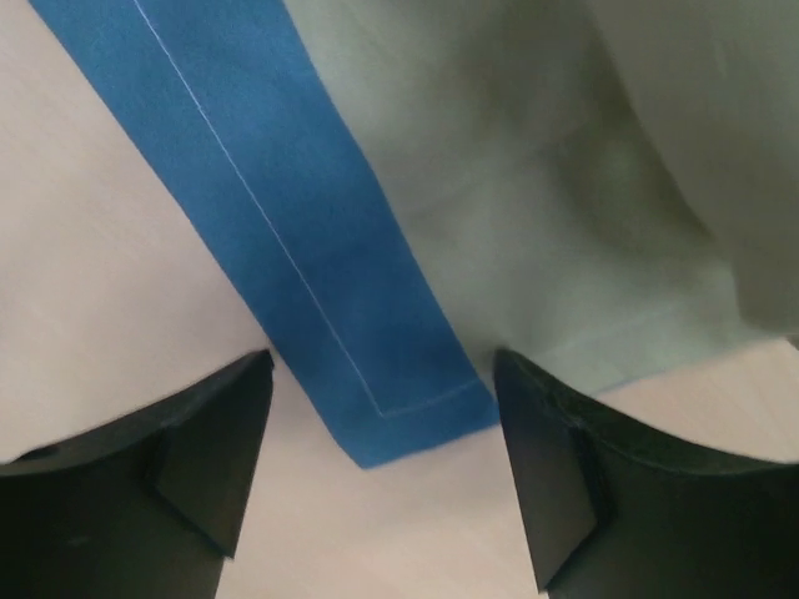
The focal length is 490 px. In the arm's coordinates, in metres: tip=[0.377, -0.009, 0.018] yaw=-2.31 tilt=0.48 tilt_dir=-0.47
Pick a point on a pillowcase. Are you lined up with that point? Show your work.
Pillowcase: at (338, 250)
Going straight down, the gripper lands at: (386, 354)
Error right in the image: about -0.012 m
Error up in the image: about 0.034 m
Image right, in the arm's axes = (cos(yaw), sin(yaw)) = (cos(-2.31), sin(-2.31)) = (-0.674, -0.739)
Image up, in the arm's axes = (-sin(yaw), cos(yaw)) = (0.739, -0.674)
Move = error right * image right + error up * image up = -0.012 * (-0.674, -0.739) + 0.034 * (0.739, -0.674) = (0.033, -0.014) m
New position = tip + move = (0.377, -0.009) + (0.033, -0.014) = (0.410, -0.023) m
Distance to move = sqrt(0.033^2 + (-0.014)^2) = 0.036 m
Lined up (within 0.02 m)? 0.036 >= 0.02, so no
